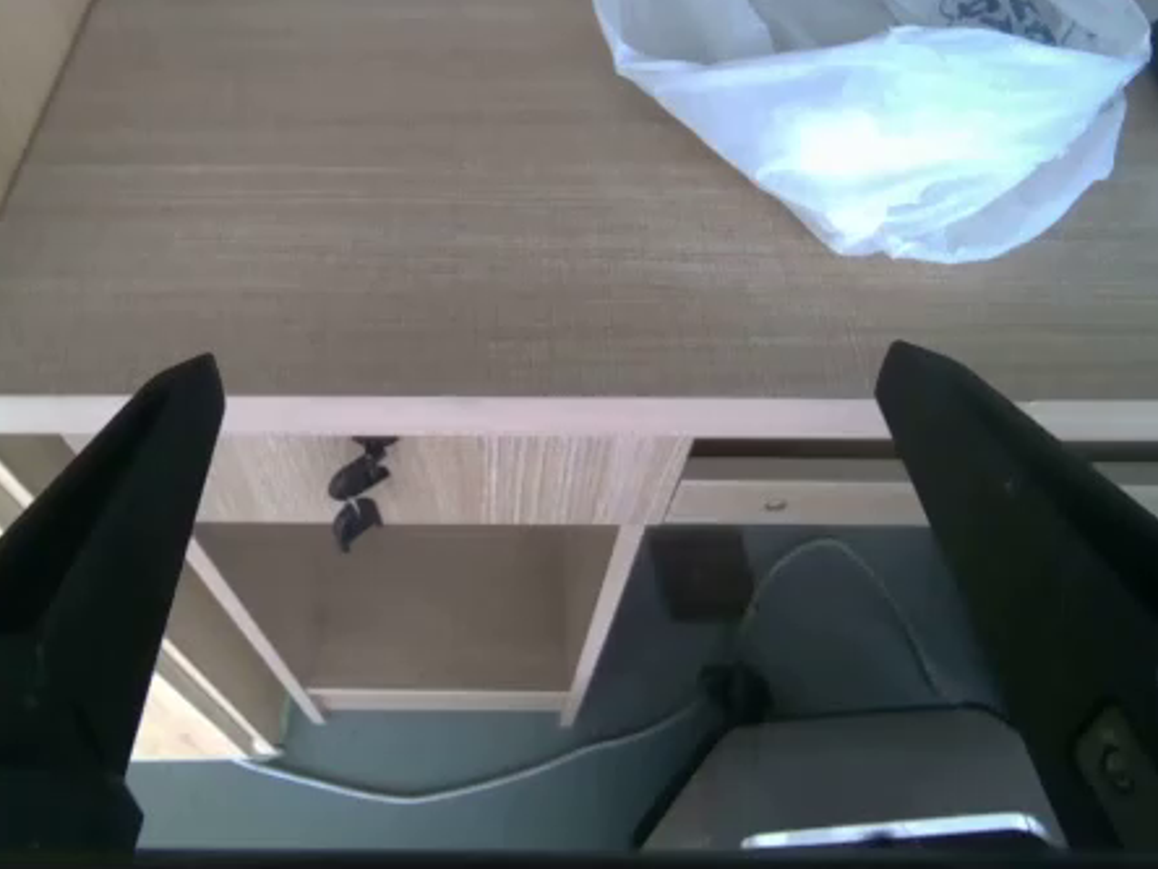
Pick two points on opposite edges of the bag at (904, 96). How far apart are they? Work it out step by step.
Physical size ≈ 17.6 cm
Edges: (653, 96), (1122, 96)
Size in pixels = 1122 − 653 = 469 px
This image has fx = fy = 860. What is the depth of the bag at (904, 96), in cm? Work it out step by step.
Depth = focal length × physical size ÷ size in pixels = 860 × 17.6 ÷ 469 = 32.3 cm
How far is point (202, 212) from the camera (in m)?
0.365
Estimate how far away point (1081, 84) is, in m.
0.311
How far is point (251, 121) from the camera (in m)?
0.399
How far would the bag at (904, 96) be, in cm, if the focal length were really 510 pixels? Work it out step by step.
Depth = focal length × physical size ÷ size in pixels = 510 × 17.6 ÷ 469 = 19.1 cm
